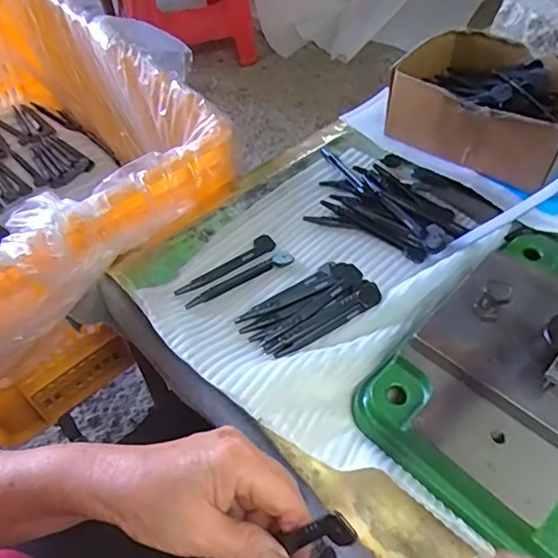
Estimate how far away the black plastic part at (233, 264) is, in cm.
45.0
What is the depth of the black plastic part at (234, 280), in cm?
44.1
